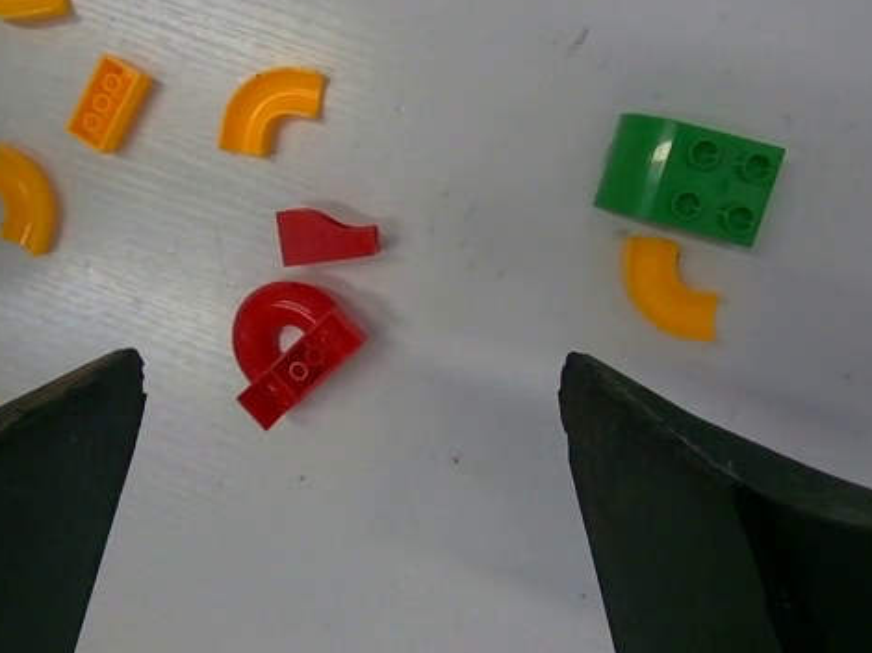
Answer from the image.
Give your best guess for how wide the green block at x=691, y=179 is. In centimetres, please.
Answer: About 3.0 centimetres across.
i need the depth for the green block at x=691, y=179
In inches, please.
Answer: Depth: 8.7 inches.
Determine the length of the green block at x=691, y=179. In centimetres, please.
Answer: Around 4.9 centimetres long.
